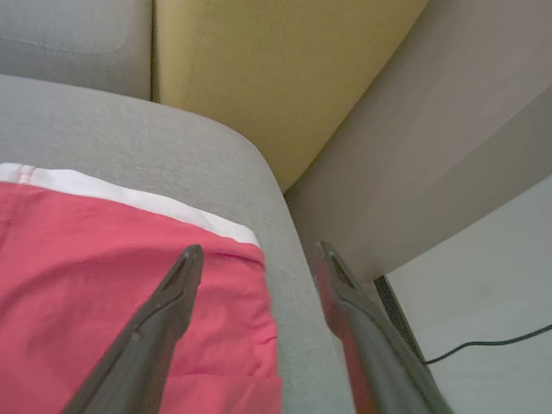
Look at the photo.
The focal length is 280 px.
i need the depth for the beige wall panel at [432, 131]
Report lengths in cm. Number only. 43.5
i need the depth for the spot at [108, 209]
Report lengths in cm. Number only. 19.7
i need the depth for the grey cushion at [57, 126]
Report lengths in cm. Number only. 23.4
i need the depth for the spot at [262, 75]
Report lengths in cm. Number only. 39.2
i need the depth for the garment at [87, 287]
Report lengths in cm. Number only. 15.9
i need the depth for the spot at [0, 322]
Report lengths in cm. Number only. 12.9
